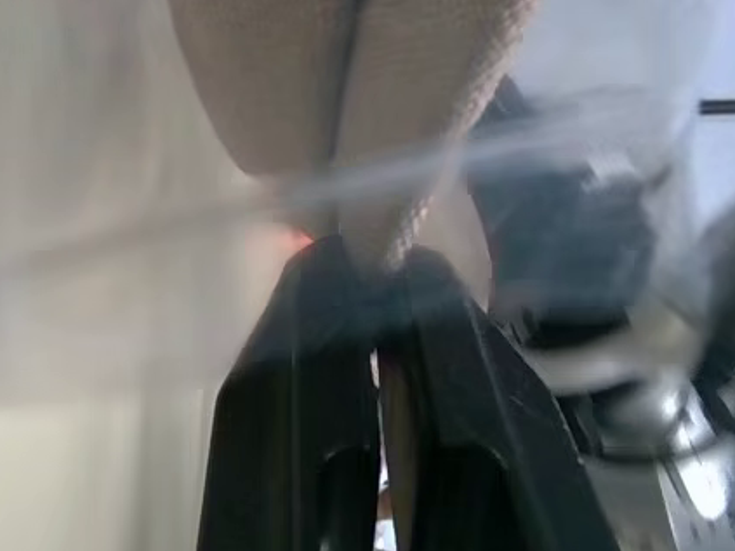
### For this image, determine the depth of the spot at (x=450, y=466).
6.4 cm, roughly.

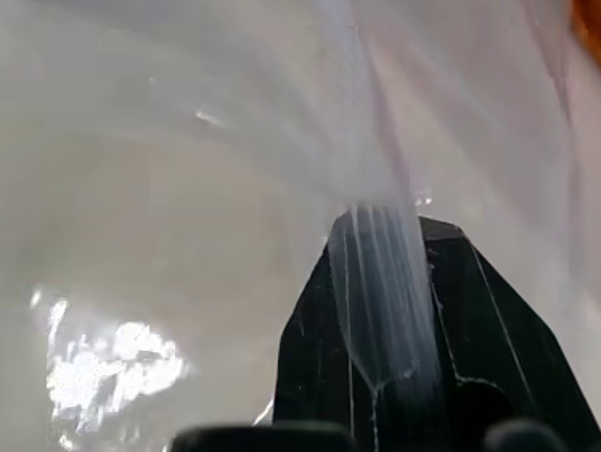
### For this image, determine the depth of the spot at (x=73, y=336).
13.8 cm, roughly.

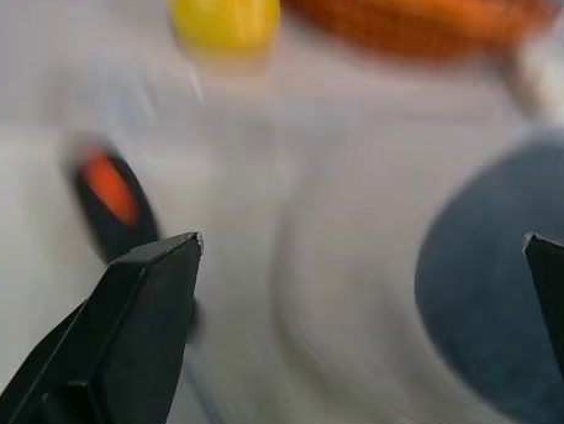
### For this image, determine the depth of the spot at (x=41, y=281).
15.5 cm, roughly.

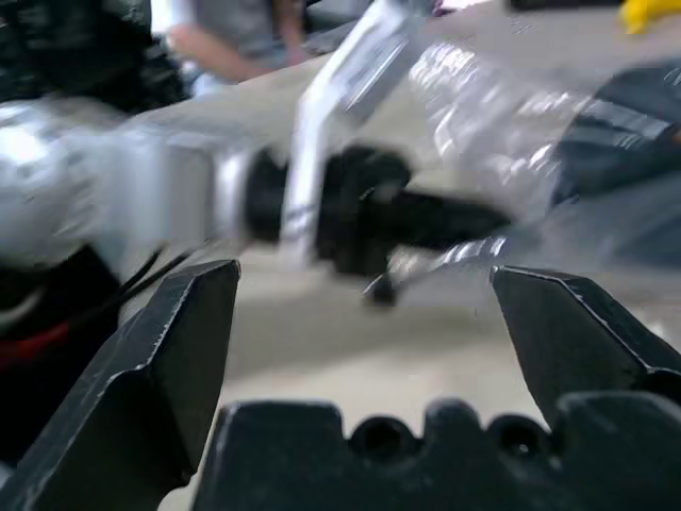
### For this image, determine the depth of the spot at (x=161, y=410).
6.1 cm, roughly.

